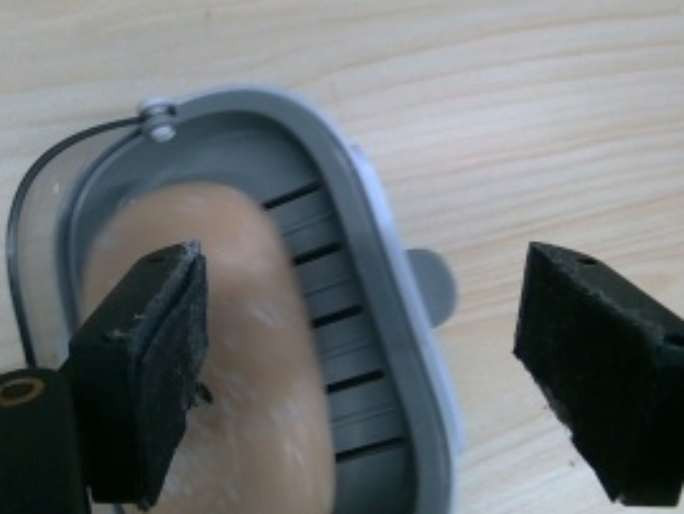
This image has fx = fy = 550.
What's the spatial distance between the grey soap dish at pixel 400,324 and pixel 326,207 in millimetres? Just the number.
35
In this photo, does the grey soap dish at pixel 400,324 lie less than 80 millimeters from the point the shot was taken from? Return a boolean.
False
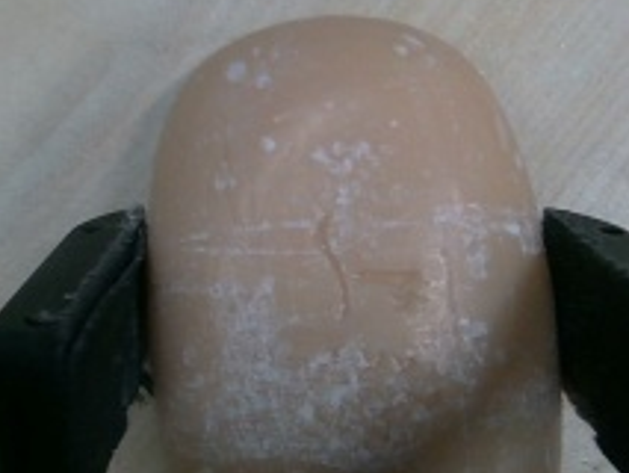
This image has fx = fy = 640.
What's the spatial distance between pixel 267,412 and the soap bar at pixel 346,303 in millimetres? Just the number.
15
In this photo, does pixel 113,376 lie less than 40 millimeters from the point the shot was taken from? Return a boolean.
False
